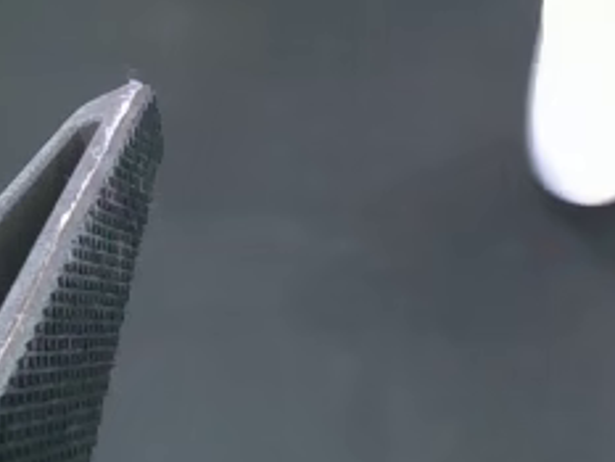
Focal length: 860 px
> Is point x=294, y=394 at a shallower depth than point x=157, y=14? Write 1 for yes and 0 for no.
1
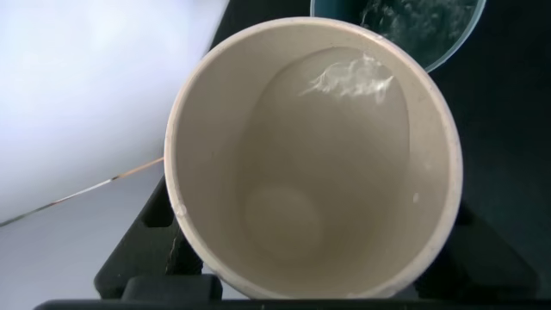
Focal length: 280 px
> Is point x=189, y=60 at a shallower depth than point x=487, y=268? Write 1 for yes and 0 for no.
0
